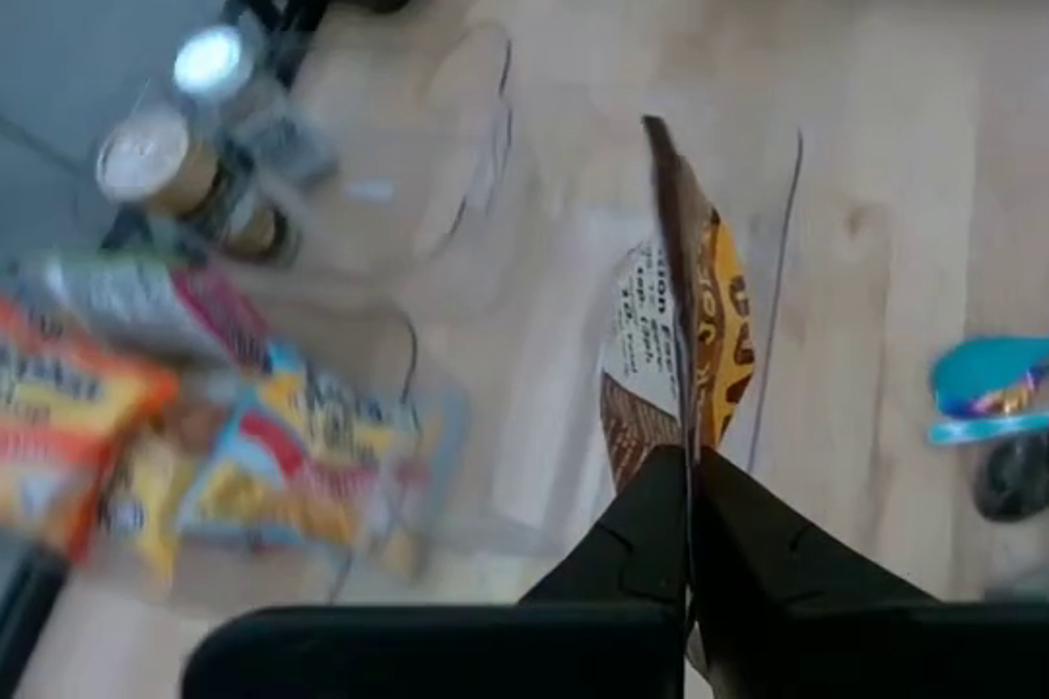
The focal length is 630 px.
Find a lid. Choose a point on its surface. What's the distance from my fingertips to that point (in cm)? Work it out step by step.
Where the fingertips would meet: at (675, 466), depth ~ 11.0 cm
Lid: at (212, 70), depth ~ 38.3 cm
Ahead = object depth - fingertip depth = 38.3 - 11.0 = 27.3 cm
Right of the fingertips ~ -25.9 cm
Down from the fingertips ~ -19.5 cm
Total distance = sqrt(ahead**2 + right**2 + down**2) = sqrt(27.3**2 + (-25.9)**2 + (-19.5)**2) = 42.4 cm
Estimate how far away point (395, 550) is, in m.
0.362
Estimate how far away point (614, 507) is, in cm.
8.1
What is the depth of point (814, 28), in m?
0.471
